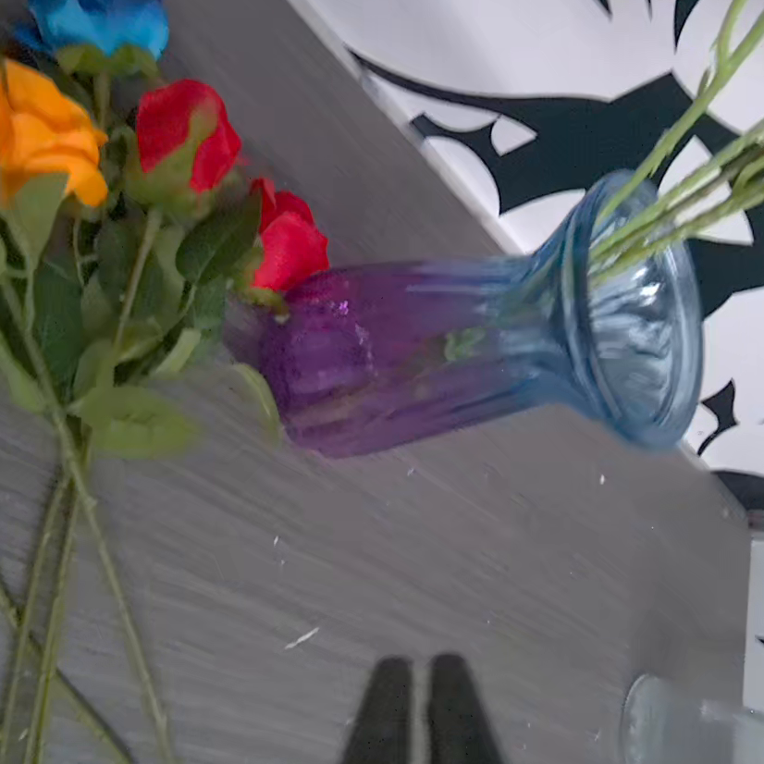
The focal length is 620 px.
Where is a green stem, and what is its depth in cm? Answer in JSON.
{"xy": [37, 359], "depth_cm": 26.0}
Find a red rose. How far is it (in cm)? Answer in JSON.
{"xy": [179, 101], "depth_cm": 27.9}
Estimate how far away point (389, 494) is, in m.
0.426
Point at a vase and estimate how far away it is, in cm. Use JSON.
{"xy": [401, 351], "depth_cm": 29.8}
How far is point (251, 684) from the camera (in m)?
0.338
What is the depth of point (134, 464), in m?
0.312
